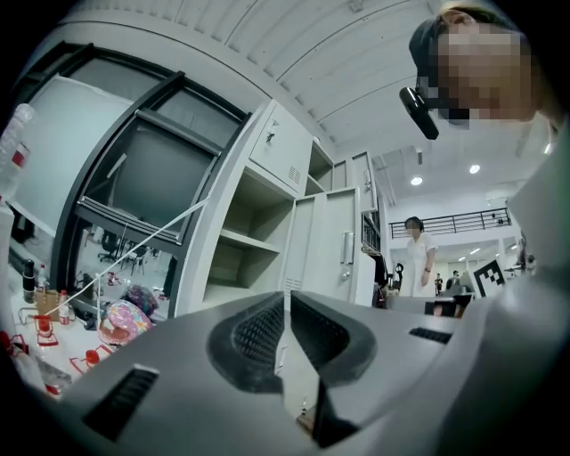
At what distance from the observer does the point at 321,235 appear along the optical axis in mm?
425

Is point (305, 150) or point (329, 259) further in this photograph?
point (305, 150)

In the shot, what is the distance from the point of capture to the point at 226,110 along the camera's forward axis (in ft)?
3.87

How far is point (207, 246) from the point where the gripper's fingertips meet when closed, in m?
0.29

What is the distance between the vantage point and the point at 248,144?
42.2 cm

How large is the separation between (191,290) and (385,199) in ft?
23.71

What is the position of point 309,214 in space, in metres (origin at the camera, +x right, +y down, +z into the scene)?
(0.086, -0.051, 0.494)

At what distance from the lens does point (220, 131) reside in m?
1.17

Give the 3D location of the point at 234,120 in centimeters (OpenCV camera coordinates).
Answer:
(-59.8, -124.3, 125.9)

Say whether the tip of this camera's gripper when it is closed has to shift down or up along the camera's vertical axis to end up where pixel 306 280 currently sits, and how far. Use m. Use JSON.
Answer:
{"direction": "down", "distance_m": 0.109}

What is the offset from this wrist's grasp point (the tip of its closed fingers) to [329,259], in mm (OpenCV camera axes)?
(118, 41, 271)

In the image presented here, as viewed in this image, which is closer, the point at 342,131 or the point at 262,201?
the point at 262,201

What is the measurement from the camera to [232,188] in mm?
373

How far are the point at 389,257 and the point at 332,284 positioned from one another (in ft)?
21.01

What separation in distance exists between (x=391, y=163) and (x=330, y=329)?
579.3 cm

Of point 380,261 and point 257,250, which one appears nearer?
point 257,250

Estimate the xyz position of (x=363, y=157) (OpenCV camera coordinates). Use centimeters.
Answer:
(47.9, -43.8, 71.0)

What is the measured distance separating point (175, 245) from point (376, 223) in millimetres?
6081

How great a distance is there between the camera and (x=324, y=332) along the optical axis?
2.71 inches

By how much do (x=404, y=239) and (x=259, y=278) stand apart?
21.197 ft

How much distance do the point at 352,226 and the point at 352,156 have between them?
2.173 feet

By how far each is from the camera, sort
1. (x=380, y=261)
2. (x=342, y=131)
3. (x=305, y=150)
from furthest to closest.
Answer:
(x=380, y=261) > (x=342, y=131) > (x=305, y=150)

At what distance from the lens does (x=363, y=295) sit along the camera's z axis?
95.9 cm

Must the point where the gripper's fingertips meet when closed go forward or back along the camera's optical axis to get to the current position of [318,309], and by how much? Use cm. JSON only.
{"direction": "back", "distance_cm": 3.2}

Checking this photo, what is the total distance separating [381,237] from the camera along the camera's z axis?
501.8 centimetres

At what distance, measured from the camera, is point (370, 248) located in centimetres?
243.9

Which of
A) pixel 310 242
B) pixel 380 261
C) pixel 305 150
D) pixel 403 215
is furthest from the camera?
pixel 403 215
